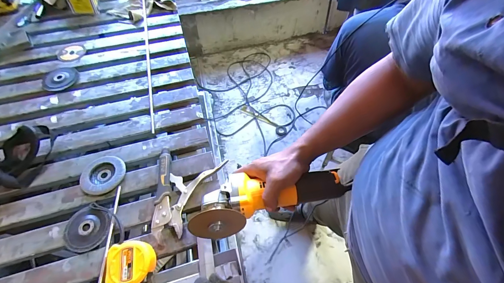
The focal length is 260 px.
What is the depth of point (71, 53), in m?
0.818
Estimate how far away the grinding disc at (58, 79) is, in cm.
74.0
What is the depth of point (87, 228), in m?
0.510
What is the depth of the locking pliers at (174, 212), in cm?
56.1
